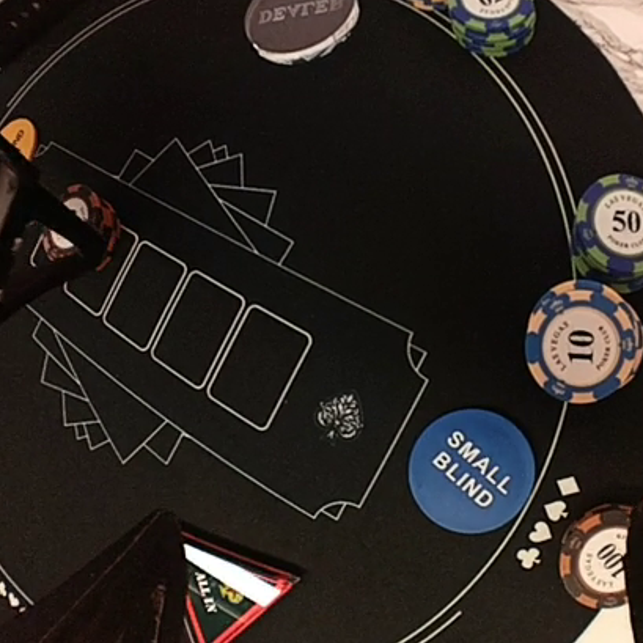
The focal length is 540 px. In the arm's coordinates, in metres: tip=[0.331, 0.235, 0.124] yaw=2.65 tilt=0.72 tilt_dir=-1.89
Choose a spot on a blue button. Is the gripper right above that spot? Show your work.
Blue button: pixel (472, 456)
Spot straight below the gripper: (447, 476)
Offset right in the image ~ 0.010 m
Offset up in the image ~ 0.007 m
Image right, in the arm's axes = (cos(yaw), sin(yaw)) = (cos(2.65), sin(2.65)) = (-0.882, 0.472)
Image up, in the arm's axes = (-sin(yaw), cos(yaw)) = (-0.472, -0.882)
Move = offset right * image right + offset up * image up = 0.010 * (-0.882, 0.472) + 0.007 * (-0.472, -0.882) = (-0.012, -0.001) m
Target = tip + move = (0.331, 0.235) + (-0.012, -0.001) = (0.319, 0.234) m
Length of the move = sqrt((-0.012)**2 + (-0.001)**2) = 0.012 m
Lined up (within 0.02 m)? 0.012 < 0.02, so yes
